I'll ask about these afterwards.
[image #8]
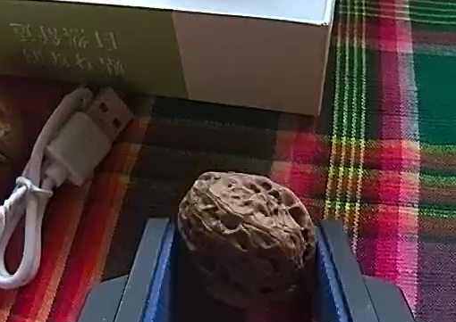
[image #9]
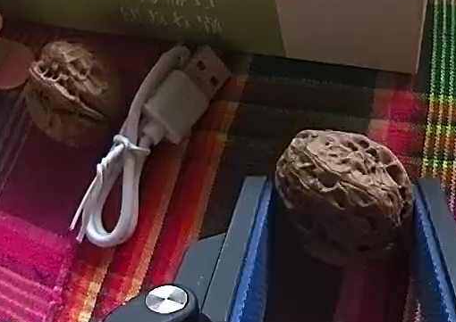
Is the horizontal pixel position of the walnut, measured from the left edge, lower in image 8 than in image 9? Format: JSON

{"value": "yes"}

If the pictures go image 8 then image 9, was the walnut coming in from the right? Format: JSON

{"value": "no"}

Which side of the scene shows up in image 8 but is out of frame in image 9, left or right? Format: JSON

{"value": "right"}

